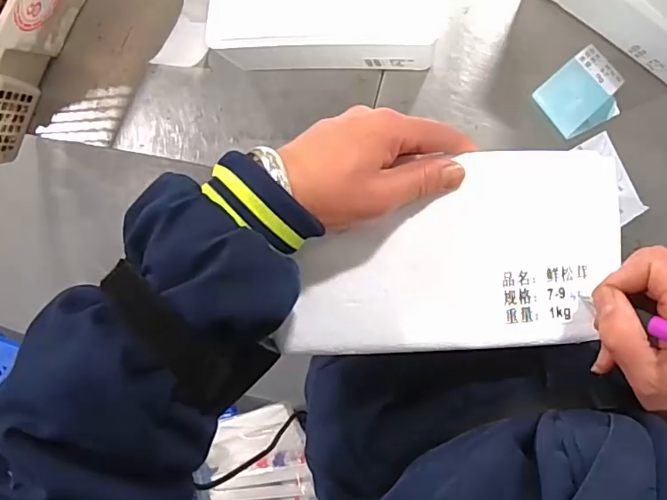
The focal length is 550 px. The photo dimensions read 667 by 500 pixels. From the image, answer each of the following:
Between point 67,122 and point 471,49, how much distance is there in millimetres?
523

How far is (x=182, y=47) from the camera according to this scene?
612 mm

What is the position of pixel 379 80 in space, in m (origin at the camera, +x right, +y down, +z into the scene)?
(0.048, -0.194, 0.604)

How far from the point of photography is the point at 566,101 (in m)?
0.552

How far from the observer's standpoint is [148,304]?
241mm

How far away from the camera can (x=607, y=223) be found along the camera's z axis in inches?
12.05

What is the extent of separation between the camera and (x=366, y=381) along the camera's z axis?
0.414 m

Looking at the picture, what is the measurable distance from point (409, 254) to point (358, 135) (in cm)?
8.0

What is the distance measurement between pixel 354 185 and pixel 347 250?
0.060 metres

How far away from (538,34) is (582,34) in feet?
0.175

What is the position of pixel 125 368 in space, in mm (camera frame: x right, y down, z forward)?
(-93, 50, 225)

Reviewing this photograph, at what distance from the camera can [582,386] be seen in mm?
339

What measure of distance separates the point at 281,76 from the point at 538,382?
1.416 ft

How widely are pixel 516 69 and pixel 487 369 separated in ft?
1.227

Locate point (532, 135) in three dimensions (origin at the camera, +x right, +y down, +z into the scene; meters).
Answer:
(0.220, -0.132, 0.579)

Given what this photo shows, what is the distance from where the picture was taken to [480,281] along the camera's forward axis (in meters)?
0.314

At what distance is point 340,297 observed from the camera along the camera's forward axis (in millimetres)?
328

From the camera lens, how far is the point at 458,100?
1.936 feet
